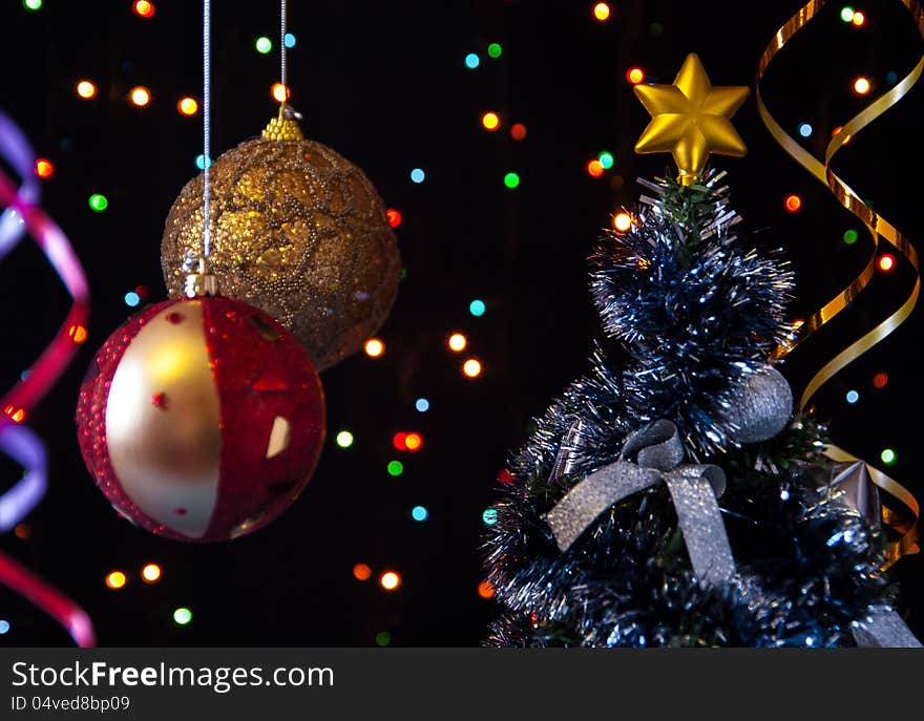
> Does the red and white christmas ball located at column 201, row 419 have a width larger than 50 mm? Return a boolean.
True
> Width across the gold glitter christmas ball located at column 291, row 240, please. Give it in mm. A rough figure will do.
79
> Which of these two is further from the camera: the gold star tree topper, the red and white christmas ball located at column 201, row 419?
gold star tree topper
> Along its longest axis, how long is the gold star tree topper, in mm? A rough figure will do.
46
